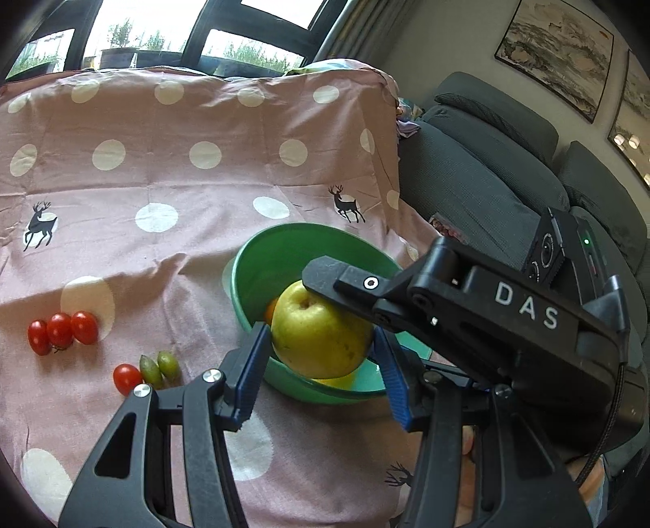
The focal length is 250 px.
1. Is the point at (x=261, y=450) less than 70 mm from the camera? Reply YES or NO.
NO
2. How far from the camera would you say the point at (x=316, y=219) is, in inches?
Approximately 17.8 in
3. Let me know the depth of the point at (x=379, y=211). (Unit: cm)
Approximately 55.9 cm
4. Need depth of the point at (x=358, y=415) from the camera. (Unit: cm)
Approximately 19.9 cm
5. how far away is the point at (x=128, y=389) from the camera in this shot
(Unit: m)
Approximately 0.123 m
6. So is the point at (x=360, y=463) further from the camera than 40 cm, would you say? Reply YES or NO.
NO
